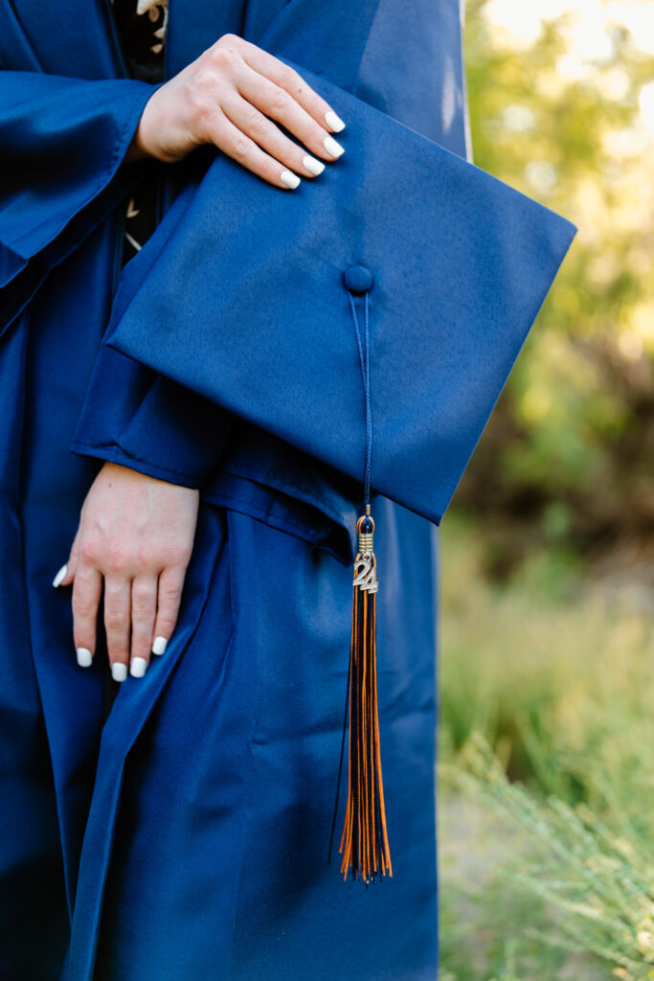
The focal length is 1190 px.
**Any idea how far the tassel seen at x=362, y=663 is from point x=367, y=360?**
0.194 meters

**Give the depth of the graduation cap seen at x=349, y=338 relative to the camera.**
0.752 meters

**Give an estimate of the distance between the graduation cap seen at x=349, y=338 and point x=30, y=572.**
0.278 meters

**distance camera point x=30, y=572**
0.826 meters

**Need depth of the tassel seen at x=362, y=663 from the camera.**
0.764 meters

